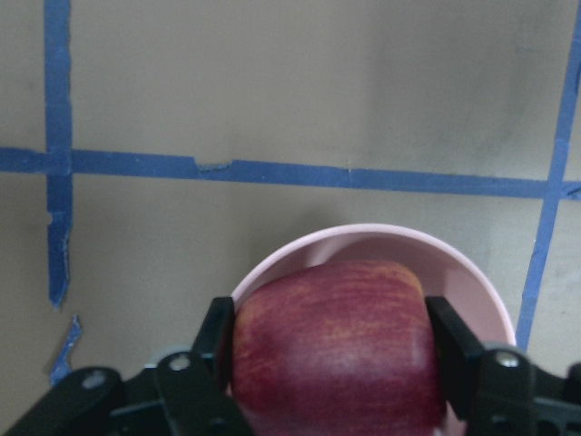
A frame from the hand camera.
The spot at <497, 260> to the spot at <548, 41>, how far, in mm? Reply in plain English.
Around 113 mm, point to point.
Can you tell how far the spot at <320, 202> is from the camera, in mm? Reply in plain English.
It's roughly 200 mm from the lens.
How far away from the viewer does the spot at <548, 41> sit, in mm? Reply in plain English.
It's about 209 mm away.
